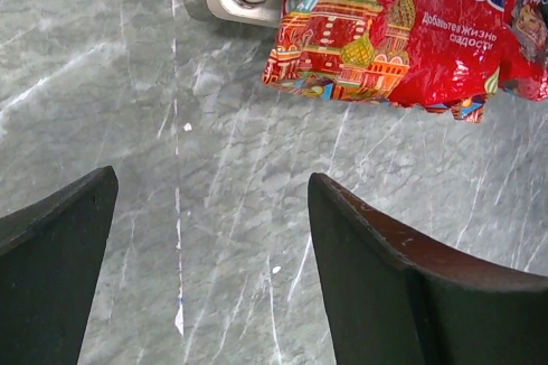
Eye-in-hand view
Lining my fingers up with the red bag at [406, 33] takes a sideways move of 0.11 metres to the right.
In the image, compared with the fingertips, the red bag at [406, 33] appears higher.
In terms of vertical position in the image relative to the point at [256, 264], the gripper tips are further up.
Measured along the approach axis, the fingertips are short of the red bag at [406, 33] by 0.13 metres.
